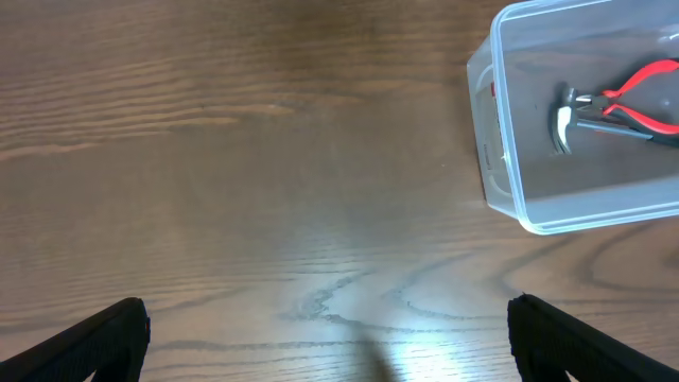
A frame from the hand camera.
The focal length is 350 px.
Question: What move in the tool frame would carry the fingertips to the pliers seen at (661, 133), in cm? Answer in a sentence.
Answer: Using the gripper's own axes, the move from the fingertips to the pliers seen at (661, 133) is 31.7 cm to the right, 2.5 cm down and 26.0 cm forward.

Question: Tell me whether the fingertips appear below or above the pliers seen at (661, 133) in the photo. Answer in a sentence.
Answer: The fingertips appear below the pliers seen at (661, 133) in the photo.

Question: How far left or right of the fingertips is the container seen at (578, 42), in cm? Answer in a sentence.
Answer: The left/right displacement of the container seen at (578, 42) relative to the tool tip is 25.1 cm to the right.

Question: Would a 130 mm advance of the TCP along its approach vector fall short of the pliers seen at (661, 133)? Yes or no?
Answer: Yes.

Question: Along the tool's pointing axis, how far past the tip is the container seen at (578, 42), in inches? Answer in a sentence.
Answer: Along the gripper's pointing direction, the container seen at (578, 42) lies ahead of the fingertips by 12.7 in.

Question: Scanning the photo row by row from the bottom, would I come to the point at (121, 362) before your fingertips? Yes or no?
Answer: Yes.

